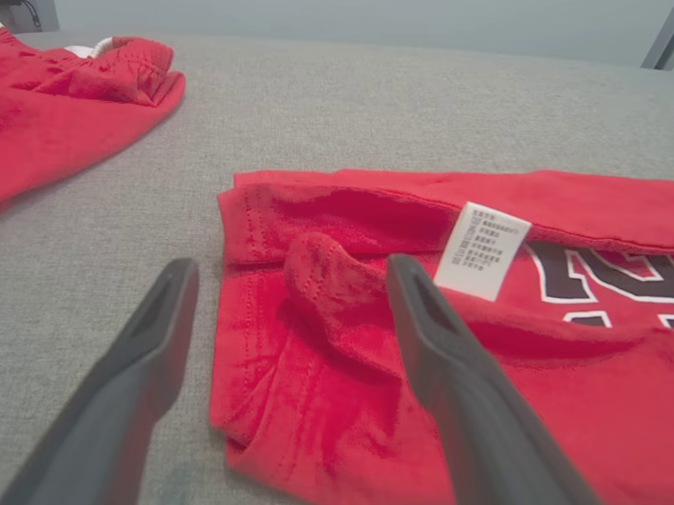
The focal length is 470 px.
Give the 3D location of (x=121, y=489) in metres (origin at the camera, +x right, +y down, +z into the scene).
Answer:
(-0.030, 0.033, 0.067)

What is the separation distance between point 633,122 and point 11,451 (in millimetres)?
415

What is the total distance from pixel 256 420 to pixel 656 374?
0.159m

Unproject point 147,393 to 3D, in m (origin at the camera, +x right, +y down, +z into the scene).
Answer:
(-0.030, 0.022, 0.075)

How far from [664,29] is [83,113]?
88.4 centimetres

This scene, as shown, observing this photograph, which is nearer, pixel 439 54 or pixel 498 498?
pixel 498 498

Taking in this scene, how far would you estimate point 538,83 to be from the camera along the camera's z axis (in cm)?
39.4

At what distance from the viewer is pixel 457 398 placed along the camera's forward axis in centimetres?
7.6

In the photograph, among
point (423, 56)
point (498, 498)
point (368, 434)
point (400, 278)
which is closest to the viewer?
point (498, 498)

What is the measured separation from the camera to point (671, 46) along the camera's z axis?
0.778 m

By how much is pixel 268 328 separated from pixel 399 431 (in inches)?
2.36

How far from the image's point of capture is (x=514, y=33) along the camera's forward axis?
2.433ft

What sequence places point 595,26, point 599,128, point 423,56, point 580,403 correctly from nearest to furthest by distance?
point 580,403, point 599,128, point 423,56, point 595,26

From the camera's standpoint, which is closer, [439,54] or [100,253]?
[100,253]

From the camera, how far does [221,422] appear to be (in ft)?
0.540

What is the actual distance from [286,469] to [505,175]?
185mm

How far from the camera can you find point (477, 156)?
0.959 feet

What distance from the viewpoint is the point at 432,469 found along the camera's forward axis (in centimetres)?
16.7

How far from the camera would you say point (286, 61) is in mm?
374

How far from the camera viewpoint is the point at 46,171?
0.725 feet

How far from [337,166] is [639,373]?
168 millimetres

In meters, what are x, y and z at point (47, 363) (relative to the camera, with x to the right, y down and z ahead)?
(-0.108, 0.042, 0.174)

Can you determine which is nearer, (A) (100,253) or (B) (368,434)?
(B) (368,434)
